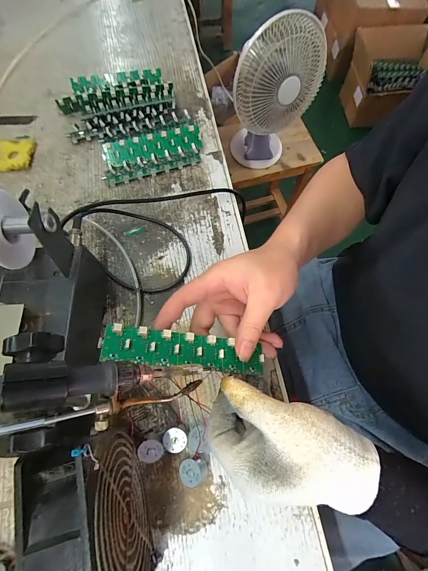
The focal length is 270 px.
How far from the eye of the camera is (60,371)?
0.157 m

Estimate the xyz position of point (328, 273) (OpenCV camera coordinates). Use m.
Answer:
(0.192, -0.018, 0.456)

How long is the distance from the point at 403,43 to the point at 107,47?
1361mm

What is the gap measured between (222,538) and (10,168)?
524mm

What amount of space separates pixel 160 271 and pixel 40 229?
0.452ft

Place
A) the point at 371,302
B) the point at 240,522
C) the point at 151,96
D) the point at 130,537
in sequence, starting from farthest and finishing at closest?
the point at 151,96 → the point at 371,302 → the point at 240,522 → the point at 130,537

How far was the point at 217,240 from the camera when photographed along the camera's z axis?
13.99 inches

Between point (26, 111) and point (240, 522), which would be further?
point (26, 111)

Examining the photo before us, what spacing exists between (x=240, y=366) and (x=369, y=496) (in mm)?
123

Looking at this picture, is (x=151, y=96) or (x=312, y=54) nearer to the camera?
(x=151, y=96)

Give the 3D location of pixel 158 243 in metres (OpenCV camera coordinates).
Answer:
(-0.071, -0.053, 0.356)

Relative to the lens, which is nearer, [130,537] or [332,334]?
[130,537]

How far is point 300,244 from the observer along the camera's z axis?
274 millimetres

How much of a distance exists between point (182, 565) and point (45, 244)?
30.6 centimetres

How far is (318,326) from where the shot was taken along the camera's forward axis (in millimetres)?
394

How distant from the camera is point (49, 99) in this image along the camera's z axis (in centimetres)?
46.2

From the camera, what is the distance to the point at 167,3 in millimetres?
545

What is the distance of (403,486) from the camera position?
0.176m

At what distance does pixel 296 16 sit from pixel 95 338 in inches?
25.90

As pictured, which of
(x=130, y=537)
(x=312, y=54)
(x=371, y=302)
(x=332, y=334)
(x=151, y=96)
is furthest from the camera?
(x=312, y=54)

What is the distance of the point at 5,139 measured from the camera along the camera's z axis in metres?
0.422

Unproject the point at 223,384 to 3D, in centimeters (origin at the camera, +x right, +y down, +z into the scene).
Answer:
(0.8, 8.1, 21.5)

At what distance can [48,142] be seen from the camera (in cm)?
42.9
